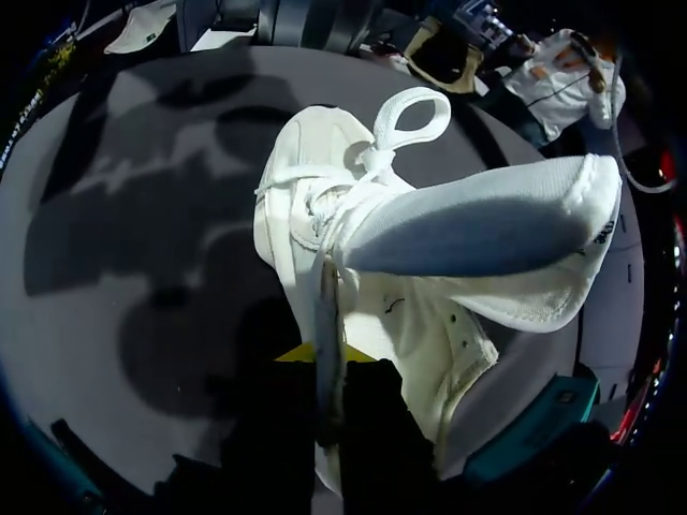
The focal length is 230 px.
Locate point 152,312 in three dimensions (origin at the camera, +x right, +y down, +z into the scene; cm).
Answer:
(-14.2, 4.5, 13.2)

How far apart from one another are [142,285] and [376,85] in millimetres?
352

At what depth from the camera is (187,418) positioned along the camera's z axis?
120mm

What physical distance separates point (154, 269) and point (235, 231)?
0.08m

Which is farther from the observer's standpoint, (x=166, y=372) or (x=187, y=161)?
(x=187, y=161)

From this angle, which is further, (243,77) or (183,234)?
(243,77)

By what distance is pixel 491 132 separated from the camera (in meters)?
0.32

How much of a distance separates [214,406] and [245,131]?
24.2 centimetres

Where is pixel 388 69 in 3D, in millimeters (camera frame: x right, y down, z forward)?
(85, -299, 265)

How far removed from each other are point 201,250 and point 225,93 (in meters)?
0.18

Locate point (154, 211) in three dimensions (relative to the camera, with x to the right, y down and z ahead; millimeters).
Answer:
(-153, -37, 145)

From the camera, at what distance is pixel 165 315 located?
0.443ft

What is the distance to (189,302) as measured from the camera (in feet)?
0.47

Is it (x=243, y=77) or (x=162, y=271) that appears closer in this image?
(x=162, y=271)

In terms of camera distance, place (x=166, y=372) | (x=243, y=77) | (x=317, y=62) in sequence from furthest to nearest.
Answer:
(x=317, y=62) → (x=243, y=77) → (x=166, y=372)

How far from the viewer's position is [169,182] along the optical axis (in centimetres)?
15.2

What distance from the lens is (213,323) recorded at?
146mm

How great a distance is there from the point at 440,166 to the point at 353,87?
0.491ft

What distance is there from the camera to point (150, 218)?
0.469 feet

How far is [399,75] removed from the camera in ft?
0.88

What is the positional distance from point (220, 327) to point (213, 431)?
0.10 meters

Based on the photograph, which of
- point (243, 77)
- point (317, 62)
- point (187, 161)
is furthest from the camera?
point (317, 62)

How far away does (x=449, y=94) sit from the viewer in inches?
11.85
